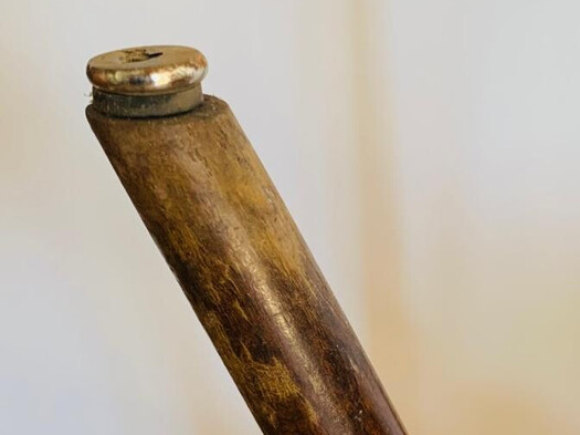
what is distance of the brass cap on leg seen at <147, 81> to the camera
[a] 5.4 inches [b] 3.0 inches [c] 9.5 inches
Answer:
[c] 9.5 inches
